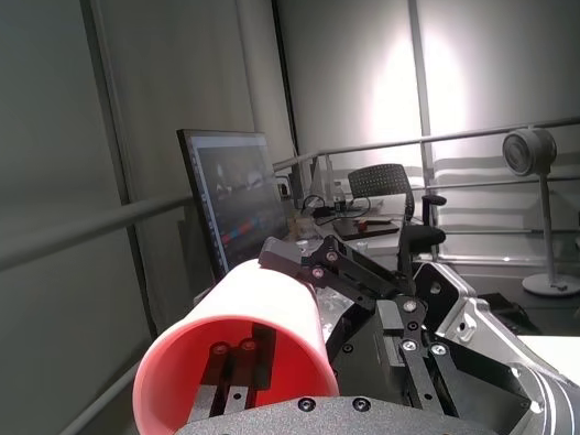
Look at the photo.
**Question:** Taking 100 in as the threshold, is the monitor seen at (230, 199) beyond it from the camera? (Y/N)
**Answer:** N

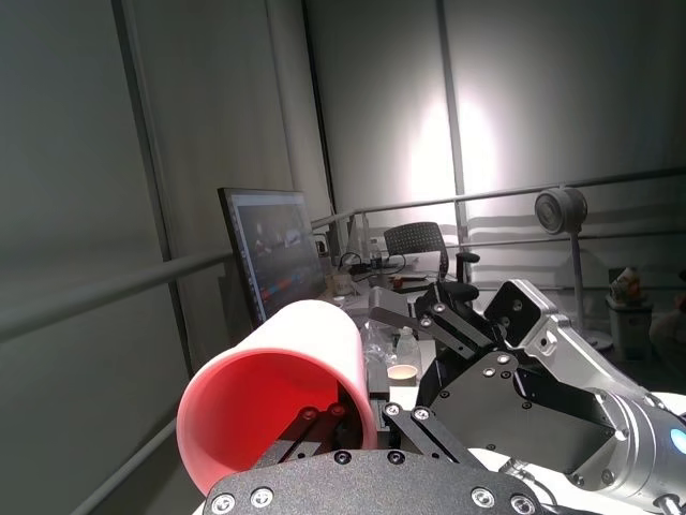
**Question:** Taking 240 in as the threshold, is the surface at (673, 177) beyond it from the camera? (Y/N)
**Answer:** N

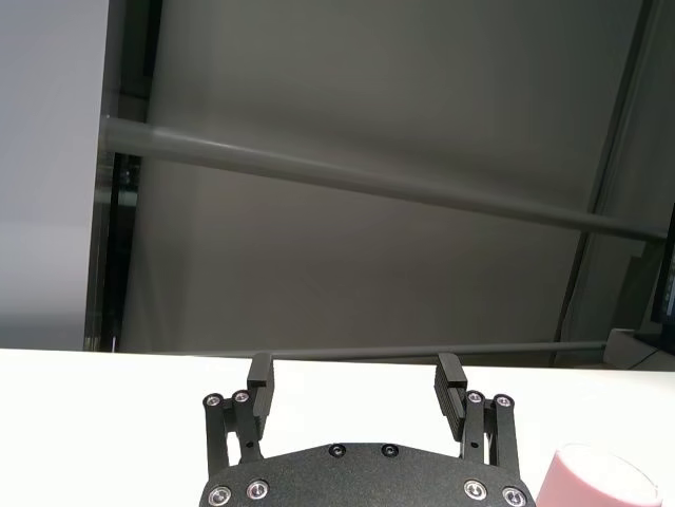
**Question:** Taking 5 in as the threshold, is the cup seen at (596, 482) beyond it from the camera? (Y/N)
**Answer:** Y

